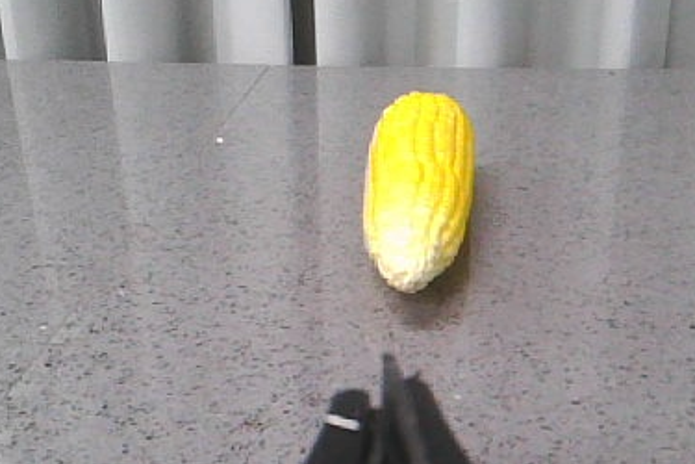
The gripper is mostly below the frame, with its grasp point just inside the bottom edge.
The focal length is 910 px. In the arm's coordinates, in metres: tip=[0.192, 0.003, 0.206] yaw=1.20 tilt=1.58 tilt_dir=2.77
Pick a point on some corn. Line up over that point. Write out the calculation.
Corn: at (419, 188)
Spot straight below the gripper: below the picture
Error right in the picture ≈ 0.013 m
Error up in the picture ≈ 0.250 m
Picture right, in the arm's axes = (cos(yaw), sin(yaw)) = (cos(1.20), sin(1.20)) = (0.362, 0.932)
Picture up, in the arm's axes = (-sin(yaw), cos(yaw)) = (-0.932, 0.362)
Move = error right × picture right + error up × picture up = 0.013 × (0.362, 0.932) + 0.250 × (-0.932, 0.362) = (-0.228, 0.103) m
New position = tip + move = (0.192, 0.003) + (-0.228, 0.103) = (-0.036, 0.106) m
Length of the move = √((-0.228)² + 0.103²) = 0.250 m
Lined up already (within 0.02 m)? 0.250 ≥ 0.02, so no
